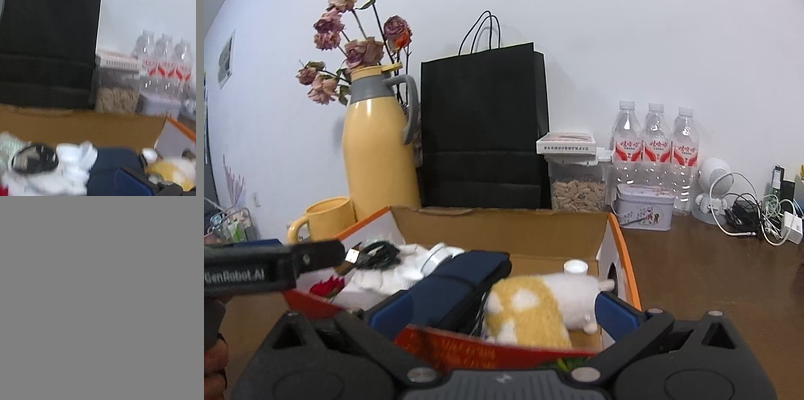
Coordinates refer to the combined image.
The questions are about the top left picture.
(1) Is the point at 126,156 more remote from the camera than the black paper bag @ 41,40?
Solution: No
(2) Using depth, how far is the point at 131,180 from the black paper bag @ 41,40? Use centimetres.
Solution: They're about 44.4 centimetres apart.
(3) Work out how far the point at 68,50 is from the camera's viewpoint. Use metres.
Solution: 0.522 metres or so.
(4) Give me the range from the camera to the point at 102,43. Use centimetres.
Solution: 65.4 centimetres, roughly.
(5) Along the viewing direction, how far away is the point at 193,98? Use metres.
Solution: The depth is 0.712 metres.
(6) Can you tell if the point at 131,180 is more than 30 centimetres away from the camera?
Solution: No
